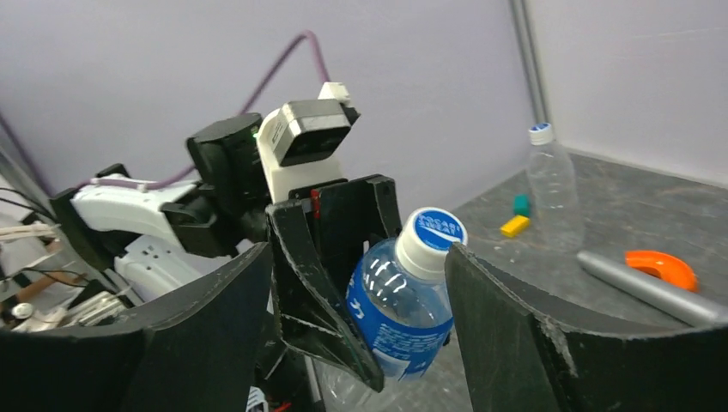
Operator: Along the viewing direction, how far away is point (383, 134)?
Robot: 0.816 m
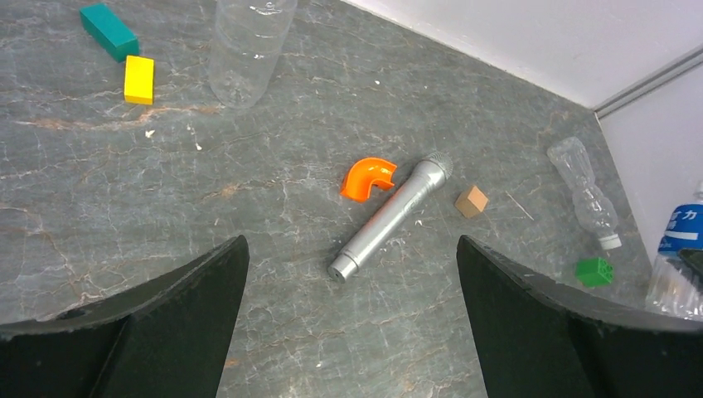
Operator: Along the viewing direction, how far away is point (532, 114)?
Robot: 0.728 m
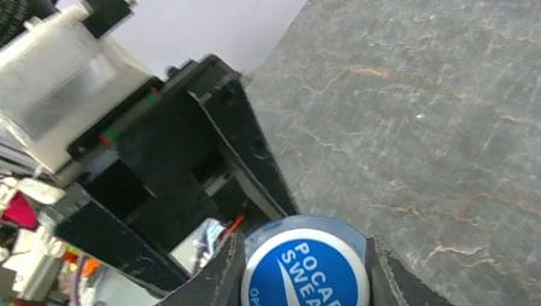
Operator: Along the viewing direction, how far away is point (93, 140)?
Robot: 0.226 m
